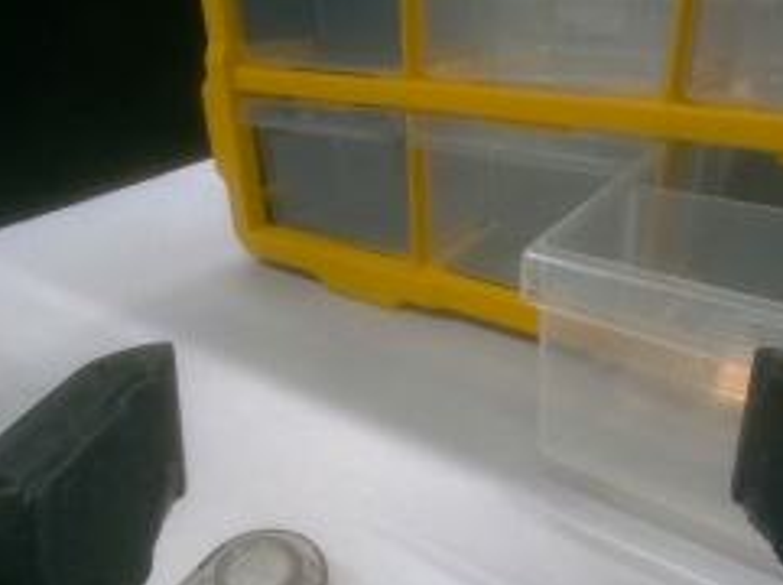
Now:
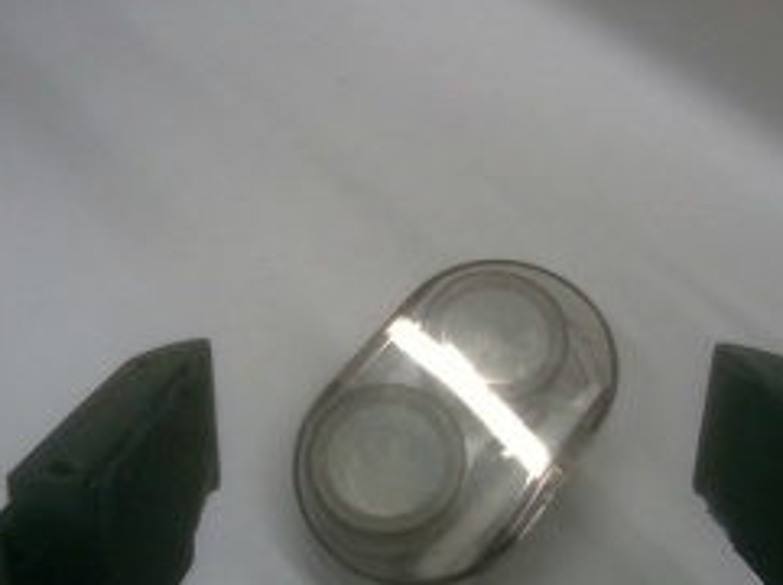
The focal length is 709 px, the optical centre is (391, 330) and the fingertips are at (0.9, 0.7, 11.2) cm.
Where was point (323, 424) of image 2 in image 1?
out of view
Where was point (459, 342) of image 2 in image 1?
[235, 579]
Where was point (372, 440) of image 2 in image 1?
out of view
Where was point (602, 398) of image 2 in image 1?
out of view
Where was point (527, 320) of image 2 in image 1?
[277, 559]
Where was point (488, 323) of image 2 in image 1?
[254, 566]
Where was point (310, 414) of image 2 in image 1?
out of view
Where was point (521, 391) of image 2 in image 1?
out of view
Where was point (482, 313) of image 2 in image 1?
[251, 562]
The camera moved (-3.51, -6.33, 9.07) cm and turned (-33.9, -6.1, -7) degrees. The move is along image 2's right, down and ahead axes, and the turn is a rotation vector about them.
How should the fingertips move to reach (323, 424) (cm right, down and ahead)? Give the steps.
Match in image 1: out of view, so can't triangulate
Estimated depth ≈ 12.0 cm
Right of the camera = (x − centre x) × depth / focal length = (323 − 391) × 12.0 / 709 = -1.2 cm
Down from the camera = (y − centre y) × depth / focal length = (424 − 330) × 12.0 / 709 = 1.6 cm
Offset = (right, down, depth) − fingertips = (-1.2, 1.6, 12.0) − (0.9, 0.7, 11.2) = (-2.1, 0.9, 0.8) cm
Between the fingers? maybe
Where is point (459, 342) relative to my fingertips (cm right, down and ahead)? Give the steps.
Match in image 1: (235, 579)
Lens distortion: small
Corrected for the turn = (235, 579) rotated by (33.9, 6.1, 7) degrees = (314, 130)
Shift in y = 130 − 342 = -212 px
Pixels from centre = 130 − 330 = -200 px
Depth = (focal length × move down − pixels from centre × move ahead) / shift = (709 × (-6.33) − (-200) × 9.07) / (-212) = (-4487.97 − (-1814)) / (-212) = -2673.97 / (-212) = 12.6 cm
Right of the camera = (x − centre x) × depth / focal length = (459 − 391) × 12.6 / 709 = 1.2 cm
Down from the camera = (y − centre y) × depth / focal length = (342 − 330) × 12.6 / 709 = 0.2 cm
Offset = (right, down, depth) − fingertips = (1.2, 0.2, 12.6) − (0.9, 0.7, 11.2) = (0.3, -0.5, 1.4) cm
Between the fingers? maybe
